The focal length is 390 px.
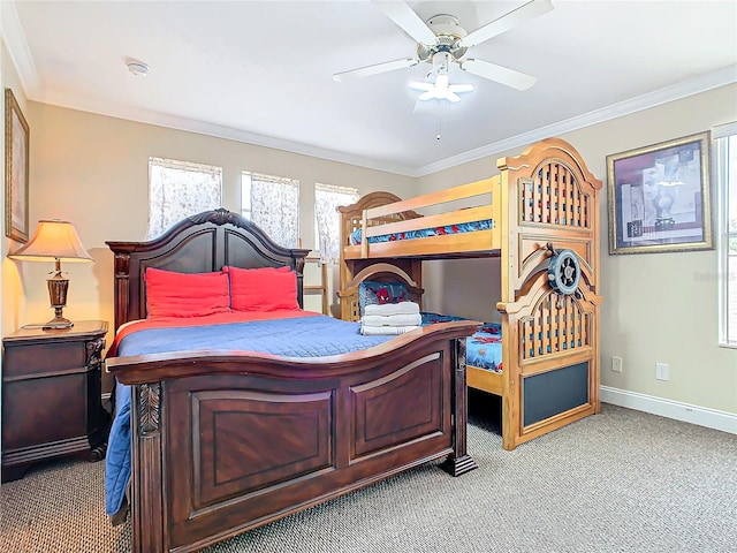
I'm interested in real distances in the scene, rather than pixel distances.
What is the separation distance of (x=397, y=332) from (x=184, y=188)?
2.61 m

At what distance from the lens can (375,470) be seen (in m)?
1.90

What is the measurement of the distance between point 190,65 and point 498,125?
267cm

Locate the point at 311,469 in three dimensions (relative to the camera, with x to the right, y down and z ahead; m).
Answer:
(-0.25, 0.84, 1.71)

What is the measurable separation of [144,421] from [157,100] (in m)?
2.81

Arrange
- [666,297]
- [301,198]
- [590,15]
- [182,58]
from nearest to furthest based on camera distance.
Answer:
[590,15] → [182,58] → [666,297] → [301,198]

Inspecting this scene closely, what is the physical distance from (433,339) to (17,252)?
2545 mm

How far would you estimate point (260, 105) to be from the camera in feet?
10.7

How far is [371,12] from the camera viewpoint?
210 cm

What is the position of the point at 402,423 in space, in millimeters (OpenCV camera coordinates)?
(173, 747, 2006)

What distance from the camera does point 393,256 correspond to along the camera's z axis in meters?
3.64

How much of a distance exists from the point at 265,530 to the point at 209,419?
0.63 meters

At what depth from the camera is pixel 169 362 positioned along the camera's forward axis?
1.32 meters

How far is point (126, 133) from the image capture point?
3.35 meters

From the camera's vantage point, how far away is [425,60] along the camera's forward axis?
2.30 meters

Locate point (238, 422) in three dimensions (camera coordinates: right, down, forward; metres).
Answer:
(-0.50, 0.56, 1.52)

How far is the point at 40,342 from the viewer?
2229 millimetres

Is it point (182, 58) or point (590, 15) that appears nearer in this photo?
point (590, 15)

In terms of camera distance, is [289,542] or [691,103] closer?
[289,542]

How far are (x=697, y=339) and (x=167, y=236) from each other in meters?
4.22

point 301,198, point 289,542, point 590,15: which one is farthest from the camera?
point 301,198

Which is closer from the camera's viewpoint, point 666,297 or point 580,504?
point 580,504

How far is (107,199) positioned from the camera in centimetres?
328
